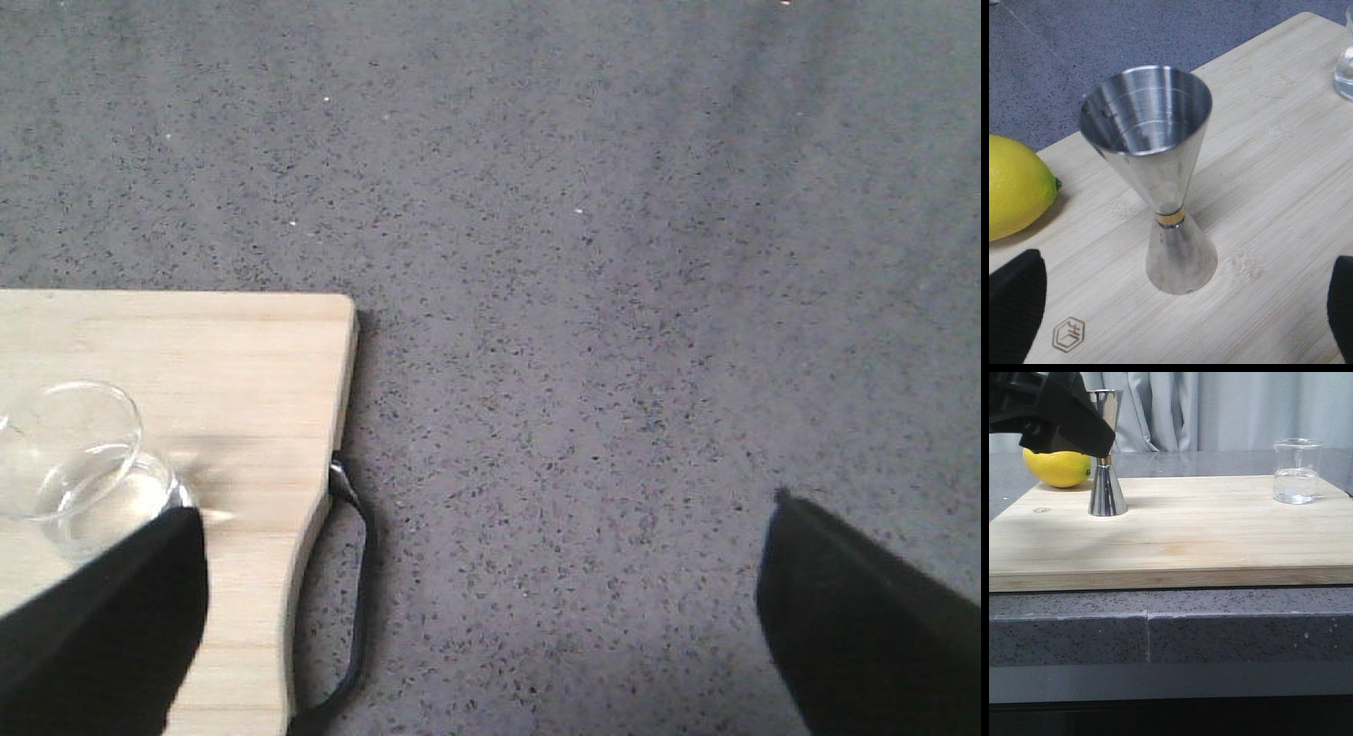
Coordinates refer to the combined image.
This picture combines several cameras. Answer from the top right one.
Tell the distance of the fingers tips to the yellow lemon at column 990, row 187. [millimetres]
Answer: 138mm
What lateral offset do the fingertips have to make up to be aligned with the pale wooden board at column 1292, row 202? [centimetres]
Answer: right: 7cm
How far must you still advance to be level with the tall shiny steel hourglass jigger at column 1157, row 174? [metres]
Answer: 0.03m
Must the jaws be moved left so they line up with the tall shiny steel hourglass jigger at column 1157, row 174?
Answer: yes
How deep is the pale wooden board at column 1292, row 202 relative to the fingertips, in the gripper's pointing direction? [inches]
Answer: 5in
